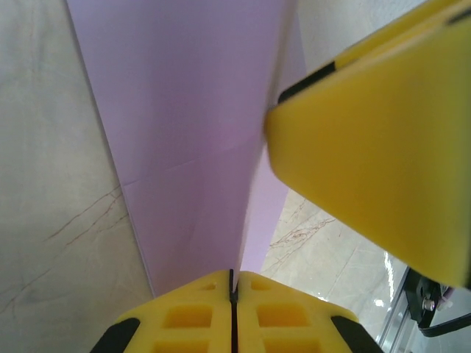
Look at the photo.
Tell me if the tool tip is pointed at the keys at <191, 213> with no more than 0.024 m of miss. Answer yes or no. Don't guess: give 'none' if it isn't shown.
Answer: none
